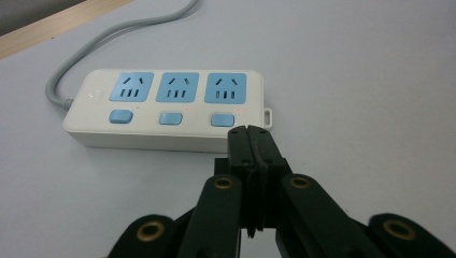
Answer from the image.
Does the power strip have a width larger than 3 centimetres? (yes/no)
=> Yes
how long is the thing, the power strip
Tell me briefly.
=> Somewhere around 17.6 centimetres.
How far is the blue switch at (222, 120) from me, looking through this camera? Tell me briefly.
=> Its depth is about 18.4 centimetres.
